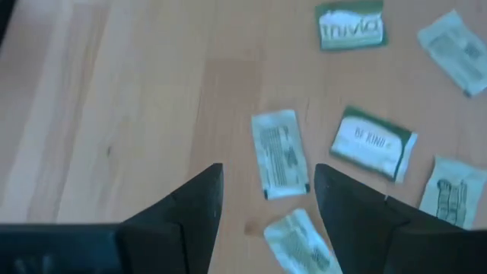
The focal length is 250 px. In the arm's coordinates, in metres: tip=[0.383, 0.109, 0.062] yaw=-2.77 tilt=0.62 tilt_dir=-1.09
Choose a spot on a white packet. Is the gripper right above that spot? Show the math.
White packet: at (281, 154)
Spot straight below the gripper: (265, 186)
Gap right in the picture ≈ 0.012 m
Gap up in the picture ≈ 0.022 m
Picture right, in the arm's axes = (cos(yaw), sin(yaw)) = (cos(-2.77), sin(-2.77)) = (-0.932, -0.363)
Picture up, in the arm's axes = (-sin(yaw), cos(yaw)) = (0.363, -0.932)
Move = gap right × picture right + gap up × picture up = 0.012 × (-0.932, -0.363) + 0.022 × (0.363, -0.932) = (-0.003, -0.025) m
Target = tip + move = (0.383, 0.109) + (-0.003, -0.025) = (0.380, 0.084) m
Length of the move = √((-0.003)² + (-0.025)²) = 0.025 m
Lined up (within 0.02 m)? 0.025 ≥ 0.02, so no
